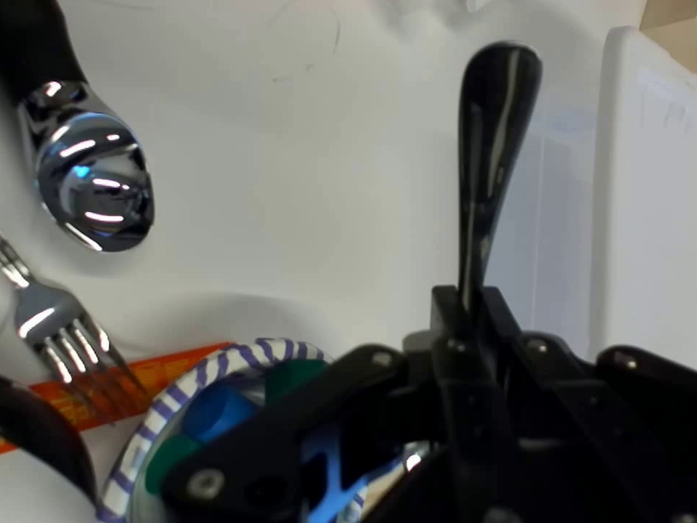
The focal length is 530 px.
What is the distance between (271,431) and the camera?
0.097 m

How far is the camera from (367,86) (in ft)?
1.161

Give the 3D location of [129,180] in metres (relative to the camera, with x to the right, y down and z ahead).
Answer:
(-0.095, -0.035, 0.236)

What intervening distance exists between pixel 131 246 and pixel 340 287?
14.3 cm

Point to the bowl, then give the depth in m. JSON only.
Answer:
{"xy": [178, 395], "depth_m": 0.240}

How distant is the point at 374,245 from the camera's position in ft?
1.202

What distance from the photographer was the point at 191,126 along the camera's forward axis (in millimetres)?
277

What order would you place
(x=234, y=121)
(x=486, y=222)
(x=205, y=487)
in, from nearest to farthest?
(x=205, y=487) → (x=486, y=222) → (x=234, y=121)

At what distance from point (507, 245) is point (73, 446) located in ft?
1.189

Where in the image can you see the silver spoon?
(498, 109)

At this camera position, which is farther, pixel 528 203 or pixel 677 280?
pixel 528 203

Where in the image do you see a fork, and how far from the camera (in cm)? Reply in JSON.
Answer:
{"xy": [55, 313], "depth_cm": 24.1}

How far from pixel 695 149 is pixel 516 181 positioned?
143 mm

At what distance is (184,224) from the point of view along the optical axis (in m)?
0.279

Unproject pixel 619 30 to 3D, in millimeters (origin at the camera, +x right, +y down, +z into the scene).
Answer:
(170, -144, 329)

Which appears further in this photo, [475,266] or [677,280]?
[677,280]

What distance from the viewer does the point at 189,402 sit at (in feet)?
0.812

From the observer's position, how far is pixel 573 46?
20.98 inches

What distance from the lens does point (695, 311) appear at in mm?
464

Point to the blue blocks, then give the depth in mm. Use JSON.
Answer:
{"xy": [218, 413], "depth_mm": 256}

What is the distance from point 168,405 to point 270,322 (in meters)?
0.089
